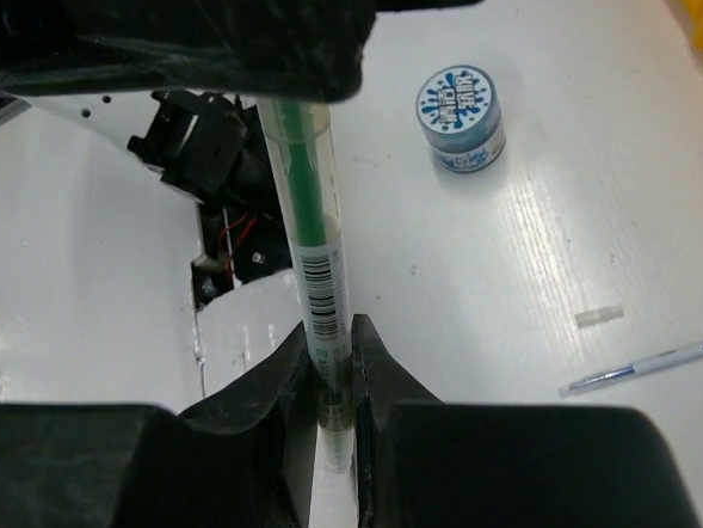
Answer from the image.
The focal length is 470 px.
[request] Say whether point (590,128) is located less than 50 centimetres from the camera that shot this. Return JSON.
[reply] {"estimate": true}
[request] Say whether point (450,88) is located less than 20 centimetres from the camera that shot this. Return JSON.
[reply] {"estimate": false}
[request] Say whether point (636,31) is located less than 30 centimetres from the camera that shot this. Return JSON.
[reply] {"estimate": false}
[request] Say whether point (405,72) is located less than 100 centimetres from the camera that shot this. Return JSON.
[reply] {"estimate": true}
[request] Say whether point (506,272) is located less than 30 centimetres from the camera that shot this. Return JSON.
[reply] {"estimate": false}
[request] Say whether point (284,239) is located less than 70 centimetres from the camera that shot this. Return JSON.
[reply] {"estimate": true}
